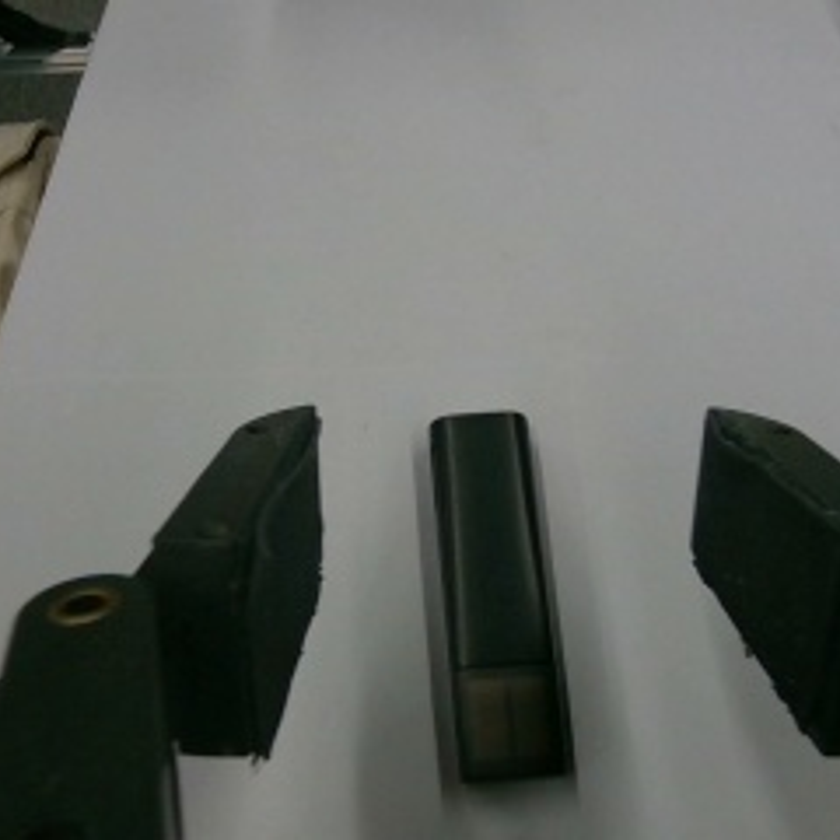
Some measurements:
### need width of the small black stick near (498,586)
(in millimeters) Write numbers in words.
seventeen millimetres

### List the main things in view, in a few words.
Black gripper fingers, small dark stick-shaped object, white surface, tan item at the edge

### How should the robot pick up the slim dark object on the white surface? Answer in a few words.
Grip gently across its narrow sides

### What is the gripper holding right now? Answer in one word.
Nothing

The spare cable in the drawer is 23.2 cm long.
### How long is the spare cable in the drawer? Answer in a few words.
23.2 cm

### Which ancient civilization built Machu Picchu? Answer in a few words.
The Inca

